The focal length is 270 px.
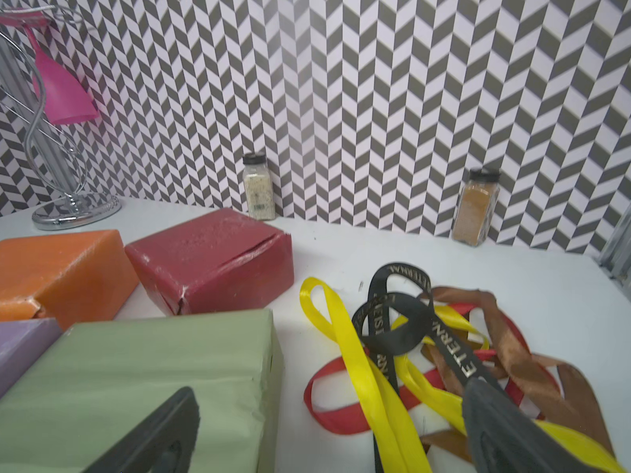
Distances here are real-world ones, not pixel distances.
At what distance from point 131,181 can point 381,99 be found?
62.2 cm

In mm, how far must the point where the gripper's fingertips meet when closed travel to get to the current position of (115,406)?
142

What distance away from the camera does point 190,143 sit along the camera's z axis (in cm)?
56.2

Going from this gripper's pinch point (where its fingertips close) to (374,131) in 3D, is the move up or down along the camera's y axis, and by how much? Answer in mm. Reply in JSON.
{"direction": "up", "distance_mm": 218}

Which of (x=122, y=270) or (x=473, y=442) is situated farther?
(x=122, y=270)

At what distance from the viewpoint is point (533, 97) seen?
384mm

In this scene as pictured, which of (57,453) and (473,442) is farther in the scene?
(57,453)

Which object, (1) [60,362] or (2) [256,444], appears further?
(1) [60,362]

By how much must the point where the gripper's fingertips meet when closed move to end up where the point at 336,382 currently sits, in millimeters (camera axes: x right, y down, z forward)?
(21, 70, 142)

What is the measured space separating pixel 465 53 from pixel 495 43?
0.035m

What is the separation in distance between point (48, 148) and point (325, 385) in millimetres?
866

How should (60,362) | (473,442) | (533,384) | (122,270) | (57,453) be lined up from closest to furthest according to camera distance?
(473,442) → (57,453) → (60,362) → (533,384) → (122,270)

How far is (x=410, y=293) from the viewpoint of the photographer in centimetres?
34.7

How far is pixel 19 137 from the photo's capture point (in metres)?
0.619

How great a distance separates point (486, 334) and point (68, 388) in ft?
1.192

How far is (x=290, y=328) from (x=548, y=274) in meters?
0.373

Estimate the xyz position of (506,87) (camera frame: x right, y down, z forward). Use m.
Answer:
(0.268, -0.195, 0.388)

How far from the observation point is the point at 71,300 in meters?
0.251

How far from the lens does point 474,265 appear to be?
15.93 inches

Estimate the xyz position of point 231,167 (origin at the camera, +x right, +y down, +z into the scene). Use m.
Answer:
(-0.179, -0.136, 0.559)

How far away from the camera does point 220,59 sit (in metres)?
0.464

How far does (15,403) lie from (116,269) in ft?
0.585

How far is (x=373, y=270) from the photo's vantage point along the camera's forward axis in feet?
1.281

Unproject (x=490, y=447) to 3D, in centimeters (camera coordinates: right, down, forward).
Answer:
(4.2, 4.7, 6.4)

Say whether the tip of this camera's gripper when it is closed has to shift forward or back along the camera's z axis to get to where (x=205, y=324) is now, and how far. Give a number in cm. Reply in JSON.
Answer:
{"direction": "forward", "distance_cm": 11.3}

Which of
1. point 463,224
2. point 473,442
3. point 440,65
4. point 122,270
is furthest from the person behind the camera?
point 463,224

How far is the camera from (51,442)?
0.139 metres
